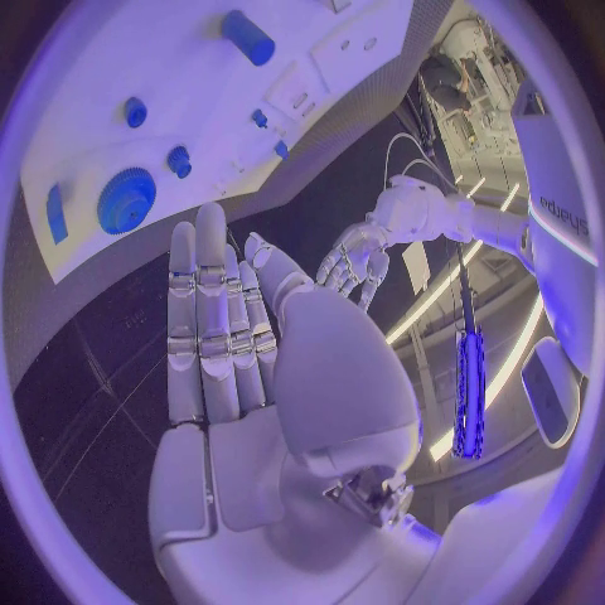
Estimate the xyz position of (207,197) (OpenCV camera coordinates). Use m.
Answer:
(-0.144, -0.135, 0.231)

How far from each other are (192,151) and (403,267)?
4.202 feet

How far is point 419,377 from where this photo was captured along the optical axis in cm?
216.2

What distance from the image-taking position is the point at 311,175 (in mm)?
632

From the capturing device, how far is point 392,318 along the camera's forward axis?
1191 millimetres

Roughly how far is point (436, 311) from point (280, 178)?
3315 millimetres

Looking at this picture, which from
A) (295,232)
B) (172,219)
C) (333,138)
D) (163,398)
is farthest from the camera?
(295,232)

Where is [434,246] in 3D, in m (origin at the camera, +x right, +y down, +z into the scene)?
(1.047, -0.342, 1.026)

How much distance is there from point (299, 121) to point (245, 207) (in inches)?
9.73

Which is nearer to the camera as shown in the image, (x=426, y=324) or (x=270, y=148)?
(x=270, y=148)

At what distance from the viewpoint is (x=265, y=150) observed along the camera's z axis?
242mm

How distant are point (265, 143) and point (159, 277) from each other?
0.681 metres

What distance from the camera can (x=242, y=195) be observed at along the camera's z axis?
34.1cm

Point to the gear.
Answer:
[125,201]

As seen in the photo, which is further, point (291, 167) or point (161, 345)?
point (161, 345)

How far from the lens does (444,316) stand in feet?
7.995

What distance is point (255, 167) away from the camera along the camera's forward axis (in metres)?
0.268

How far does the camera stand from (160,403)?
514 millimetres
